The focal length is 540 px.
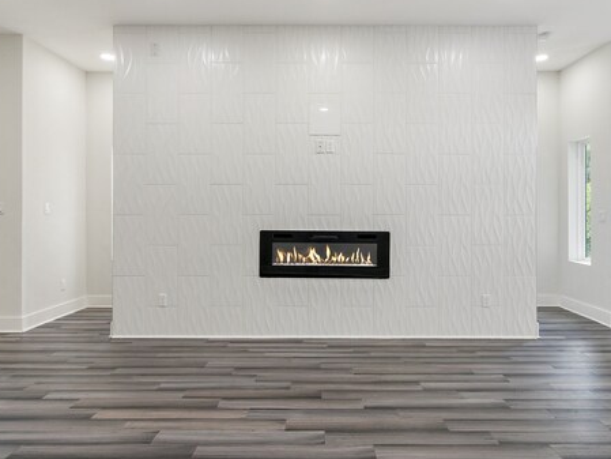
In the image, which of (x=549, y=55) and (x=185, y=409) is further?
(x=549, y=55)

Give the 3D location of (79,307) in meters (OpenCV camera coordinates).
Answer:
(-2.83, 0.97, 6.92)

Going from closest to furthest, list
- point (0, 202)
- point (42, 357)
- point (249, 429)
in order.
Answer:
point (249, 429)
point (42, 357)
point (0, 202)

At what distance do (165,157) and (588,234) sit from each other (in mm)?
5073

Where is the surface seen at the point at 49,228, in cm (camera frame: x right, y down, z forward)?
(-288, -2, 618)

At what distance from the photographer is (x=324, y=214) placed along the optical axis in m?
5.12

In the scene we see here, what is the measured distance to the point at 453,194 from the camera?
16.6 ft

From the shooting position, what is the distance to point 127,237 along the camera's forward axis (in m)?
5.21

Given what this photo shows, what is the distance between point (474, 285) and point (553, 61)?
317 cm

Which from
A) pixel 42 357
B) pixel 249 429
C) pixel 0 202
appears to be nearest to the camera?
pixel 249 429

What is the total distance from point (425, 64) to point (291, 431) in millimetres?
3632

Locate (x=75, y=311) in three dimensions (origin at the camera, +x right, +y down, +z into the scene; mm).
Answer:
(-2820, 998, 6767)

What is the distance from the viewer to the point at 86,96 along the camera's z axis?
23.0 feet

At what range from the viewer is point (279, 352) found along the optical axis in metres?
4.61

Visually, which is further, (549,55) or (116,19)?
(549,55)

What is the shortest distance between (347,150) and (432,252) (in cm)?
127

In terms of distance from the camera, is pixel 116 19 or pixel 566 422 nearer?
pixel 566 422

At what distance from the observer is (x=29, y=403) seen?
3.40m

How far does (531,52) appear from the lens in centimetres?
502

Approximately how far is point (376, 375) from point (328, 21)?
3206 mm

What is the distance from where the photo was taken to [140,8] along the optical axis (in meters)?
4.76

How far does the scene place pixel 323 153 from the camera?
201 inches

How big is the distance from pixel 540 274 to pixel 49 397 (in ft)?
18.9
